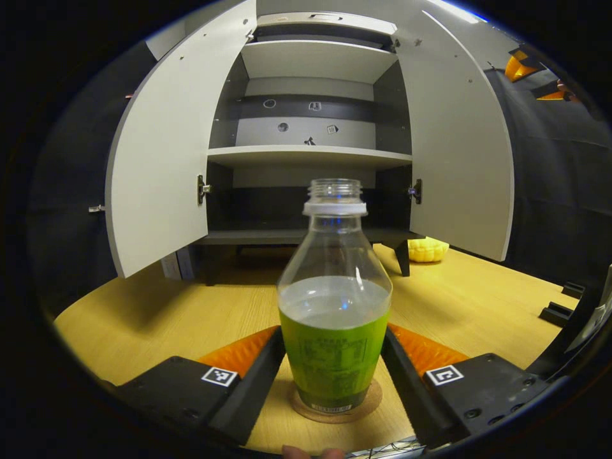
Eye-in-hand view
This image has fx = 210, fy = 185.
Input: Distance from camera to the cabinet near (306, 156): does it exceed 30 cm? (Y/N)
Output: Y
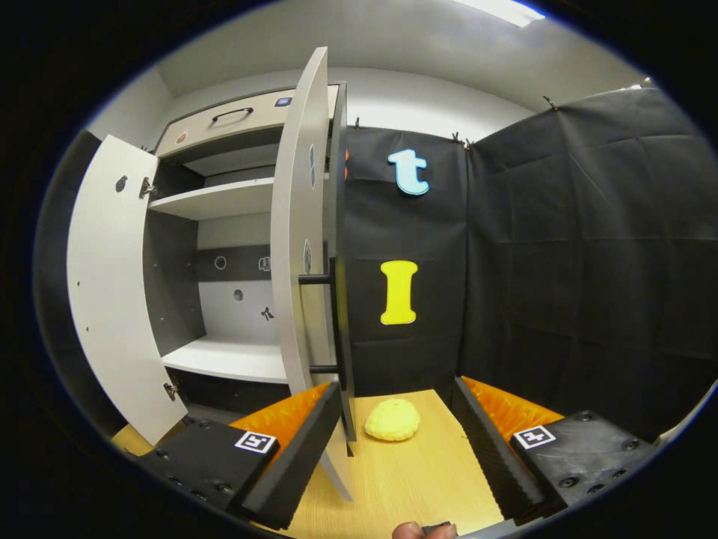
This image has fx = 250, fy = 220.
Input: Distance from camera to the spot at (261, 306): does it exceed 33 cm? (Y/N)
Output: Y
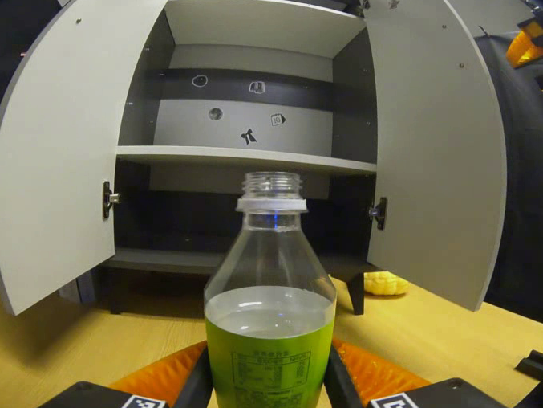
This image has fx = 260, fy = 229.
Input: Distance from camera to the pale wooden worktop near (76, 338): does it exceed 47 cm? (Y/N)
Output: N
